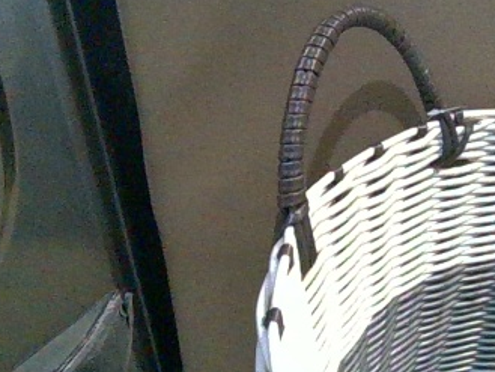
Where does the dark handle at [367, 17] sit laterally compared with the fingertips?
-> 0.7 inches to the right
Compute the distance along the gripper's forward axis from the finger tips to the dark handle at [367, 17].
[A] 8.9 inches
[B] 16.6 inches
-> [A] 8.9 inches
